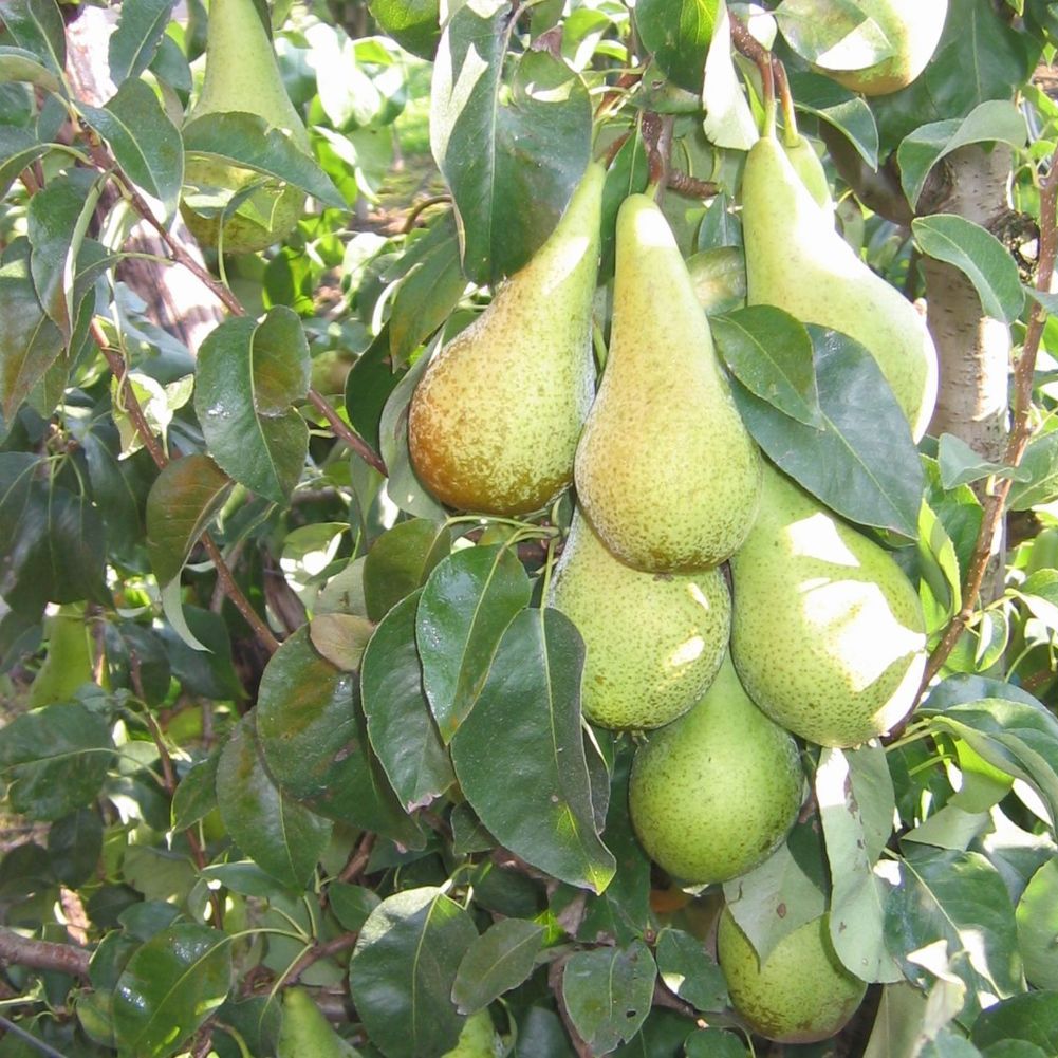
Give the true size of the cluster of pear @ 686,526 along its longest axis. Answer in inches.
11.8
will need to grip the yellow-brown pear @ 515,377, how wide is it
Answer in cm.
5.3
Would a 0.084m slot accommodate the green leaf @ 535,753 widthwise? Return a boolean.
true
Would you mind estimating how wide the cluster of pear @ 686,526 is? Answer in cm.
16.3
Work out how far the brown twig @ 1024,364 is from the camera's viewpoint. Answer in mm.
728
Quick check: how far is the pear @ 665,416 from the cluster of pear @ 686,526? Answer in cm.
3.5
